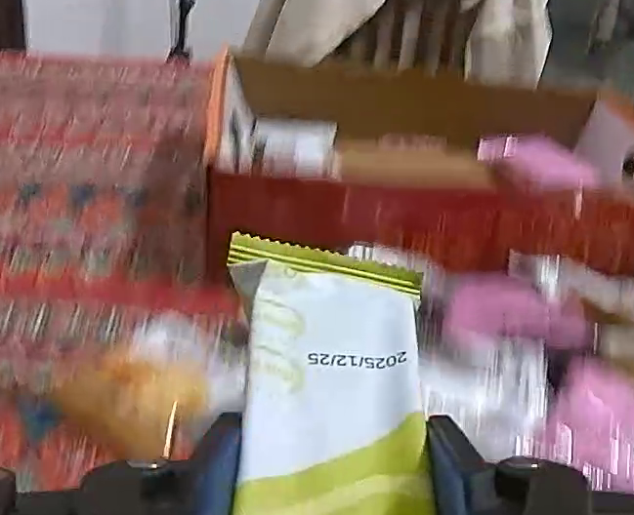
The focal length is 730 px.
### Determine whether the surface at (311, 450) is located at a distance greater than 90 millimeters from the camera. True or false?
true

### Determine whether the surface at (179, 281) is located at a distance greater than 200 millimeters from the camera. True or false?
true

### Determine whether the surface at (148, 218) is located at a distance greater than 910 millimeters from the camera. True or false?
false

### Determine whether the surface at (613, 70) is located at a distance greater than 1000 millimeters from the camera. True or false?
true

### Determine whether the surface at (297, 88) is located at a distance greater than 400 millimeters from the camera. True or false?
true

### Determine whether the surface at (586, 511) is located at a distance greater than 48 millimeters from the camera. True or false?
true

